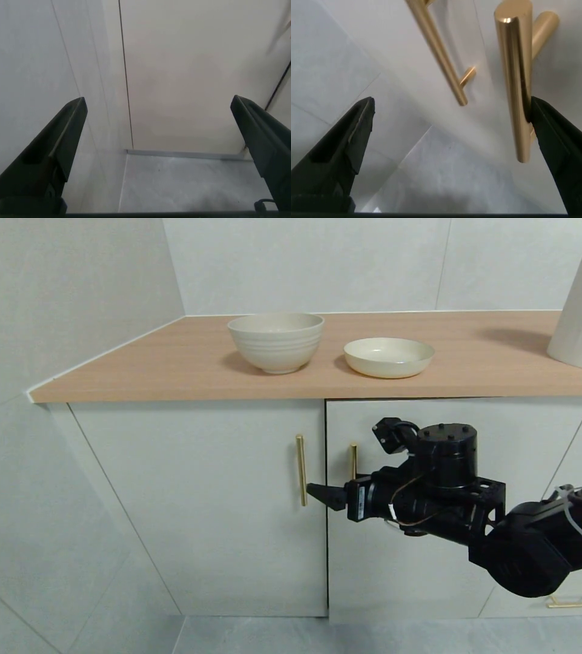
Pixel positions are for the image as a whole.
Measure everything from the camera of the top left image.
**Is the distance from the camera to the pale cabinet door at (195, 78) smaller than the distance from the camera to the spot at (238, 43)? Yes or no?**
No

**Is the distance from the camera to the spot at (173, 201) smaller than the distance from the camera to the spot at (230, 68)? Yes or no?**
No

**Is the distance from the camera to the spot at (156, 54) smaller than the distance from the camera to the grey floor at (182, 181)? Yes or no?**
Yes

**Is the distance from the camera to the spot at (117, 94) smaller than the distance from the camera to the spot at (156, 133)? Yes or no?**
Yes

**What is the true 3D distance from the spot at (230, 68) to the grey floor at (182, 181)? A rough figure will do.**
464 millimeters

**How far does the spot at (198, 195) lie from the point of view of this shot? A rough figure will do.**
719 millimeters

